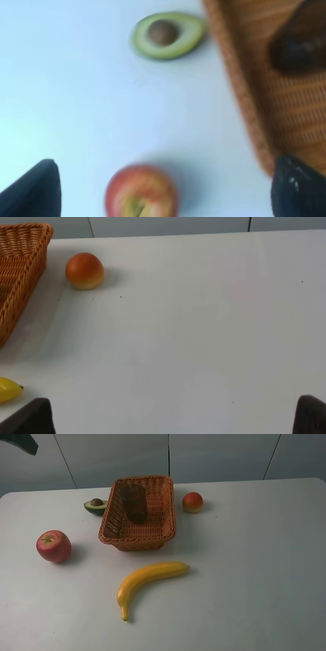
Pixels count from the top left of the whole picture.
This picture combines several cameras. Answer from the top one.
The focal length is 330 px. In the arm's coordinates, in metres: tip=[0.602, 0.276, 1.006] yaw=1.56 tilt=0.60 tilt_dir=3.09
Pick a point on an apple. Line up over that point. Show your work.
Apple: pixel (141, 192)
Spot straight below the gripper: (150, 159)
Gap right in the picture ≈ -0.010 m
Gap up in the picture ≈ -0.031 m
Picture right, in the arm's axes = (cos(yaw), sin(yaw)) = (cos(1.56), sin(1.56)) = (0.011, 1.000)
Picture up, in the arm's axes = (-sin(yaw), cos(yaw)) = (-1.000, 0.011)
Move = gap right × picture right + gap up × picture up = -0.010 × (0.011, 1.000) + (-0.031) × (-1.000, 0.011) = (0.031, -0.010) m
Target = tip + move = (0.602, 0.276) + (0.031, -0.010) = (0.633, 0.266) m
Distance to move = √(0.031² + (-0.010)²) = 0.033 m
Lined up before moving (within 0.02 m)? 0.033 ≥ 0.02, so no
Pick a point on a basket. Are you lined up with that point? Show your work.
Basket: pixel (226, 48)
Spot straight below the gripper: (150, 159)
Gap right in the picture ≈ 0.078 m
Gap up in the picture ≈ 0.115 m
Picture right, in the arm's axes = (cos(yaw), sin(yaw)) = (cos(1.56), sin(1.56)) = (0.011, 1.000)
Picture up, in the arm's axes = (-sin(yaw), cos(yaw)) = (-1.000, 0.011)
Move = gap right × picture right + gap up × picture up = 0.078 × (0.011, 1.000) + 0.115 × (-1.000, 0.011) = (-0.114, 0.079) m
Target = tip + move = (0.602, 0.276) + (-0.114, 0.079) = (0.488, 0.355) m
Distance to move = √((-0.114)² + 0.079²) = 0.139 m
Lined up (within 0.02 m)? 0.139 ≥ 0.02, so no
